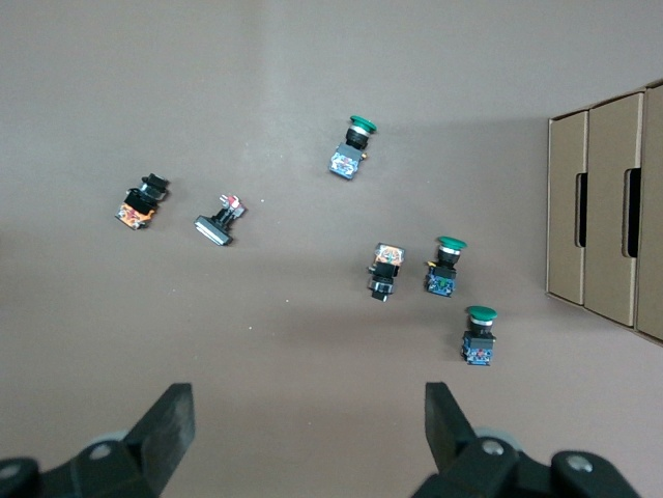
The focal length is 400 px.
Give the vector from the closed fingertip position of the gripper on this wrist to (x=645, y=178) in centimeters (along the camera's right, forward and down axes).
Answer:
(31.5, 22.3, -13.0)

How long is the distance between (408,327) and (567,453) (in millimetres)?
489

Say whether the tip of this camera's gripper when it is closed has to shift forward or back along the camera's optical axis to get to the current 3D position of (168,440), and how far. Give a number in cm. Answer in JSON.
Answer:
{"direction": "back", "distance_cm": 3.5}

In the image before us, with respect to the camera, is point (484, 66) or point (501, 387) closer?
point (484, 66)

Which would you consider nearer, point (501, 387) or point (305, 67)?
point (305, 67)

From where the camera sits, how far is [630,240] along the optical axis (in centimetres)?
41.4

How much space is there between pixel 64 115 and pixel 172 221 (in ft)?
0.66

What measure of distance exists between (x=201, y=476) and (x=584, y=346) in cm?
61.2

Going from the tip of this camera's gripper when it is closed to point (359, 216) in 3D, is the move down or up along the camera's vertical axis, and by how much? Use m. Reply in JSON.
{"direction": "up", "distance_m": 0.108}

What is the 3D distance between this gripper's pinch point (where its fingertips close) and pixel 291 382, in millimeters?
453

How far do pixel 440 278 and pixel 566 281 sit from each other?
162mm

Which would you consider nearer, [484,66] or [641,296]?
[641,296]

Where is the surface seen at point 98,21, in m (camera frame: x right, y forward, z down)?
(-0.312, 0.527, -0.304)

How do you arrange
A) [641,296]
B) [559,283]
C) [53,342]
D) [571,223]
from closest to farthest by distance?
[641,296]
[571,223]
[559,283]
[53,342]

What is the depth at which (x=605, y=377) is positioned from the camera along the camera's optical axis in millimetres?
593

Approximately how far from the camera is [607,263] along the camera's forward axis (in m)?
0.44

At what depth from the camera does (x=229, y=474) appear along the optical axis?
0.61 meters

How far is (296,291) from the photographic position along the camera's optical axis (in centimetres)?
57.5

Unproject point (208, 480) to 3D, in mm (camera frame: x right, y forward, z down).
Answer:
(-194, 614, 355)

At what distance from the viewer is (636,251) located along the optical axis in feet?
1.35

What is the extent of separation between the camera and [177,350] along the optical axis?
58.6 centimetres

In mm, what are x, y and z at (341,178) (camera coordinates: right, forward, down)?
(10, 554, -99)

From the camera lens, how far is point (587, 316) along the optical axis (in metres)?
0.58

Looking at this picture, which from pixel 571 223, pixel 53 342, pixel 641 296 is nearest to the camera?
pixel 641 296

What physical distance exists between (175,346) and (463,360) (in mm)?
424

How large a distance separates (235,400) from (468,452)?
552 millimetres

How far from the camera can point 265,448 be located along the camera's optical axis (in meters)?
0.61
